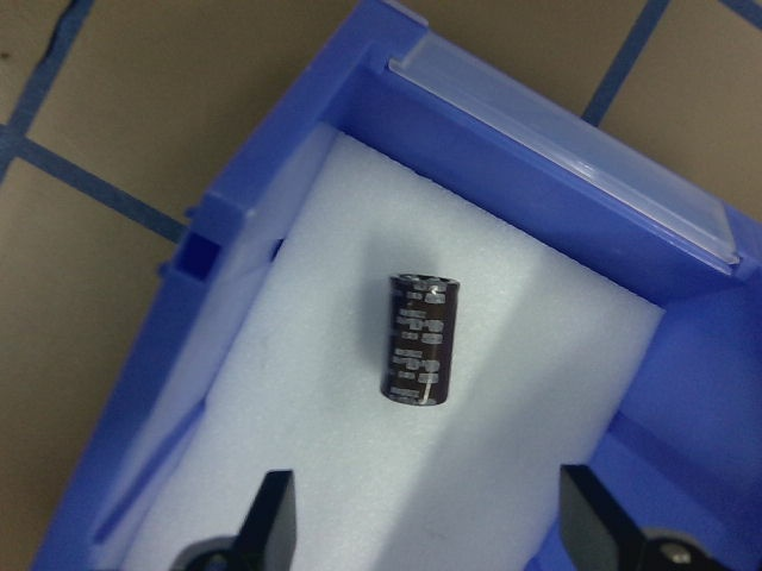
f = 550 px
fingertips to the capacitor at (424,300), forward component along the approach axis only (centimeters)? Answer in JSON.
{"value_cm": 8.9}
